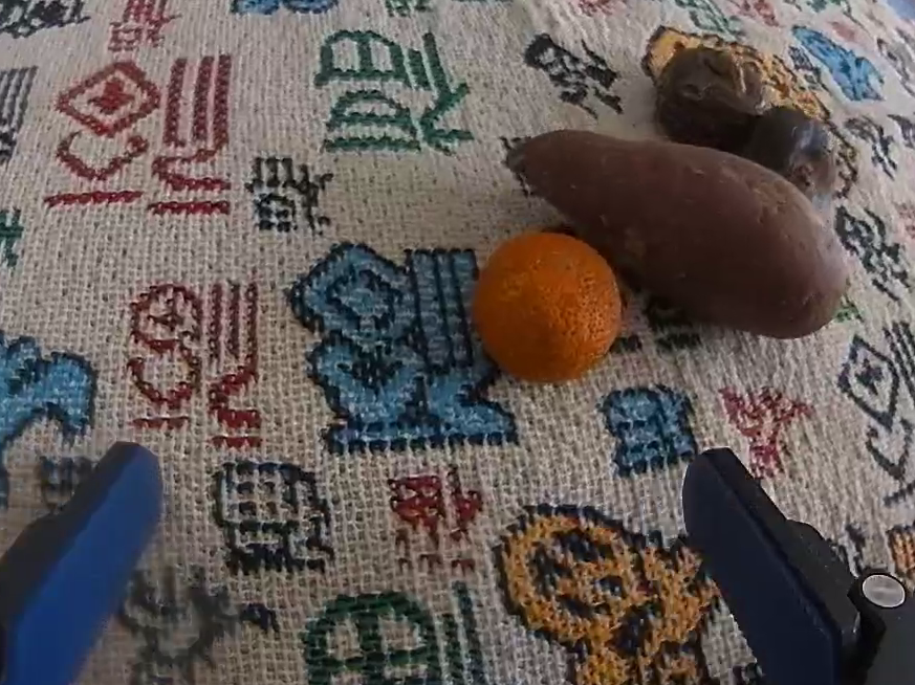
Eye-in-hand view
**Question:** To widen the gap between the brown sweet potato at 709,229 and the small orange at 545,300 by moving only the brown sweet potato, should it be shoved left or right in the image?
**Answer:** right

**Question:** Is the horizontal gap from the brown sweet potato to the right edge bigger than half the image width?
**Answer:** no

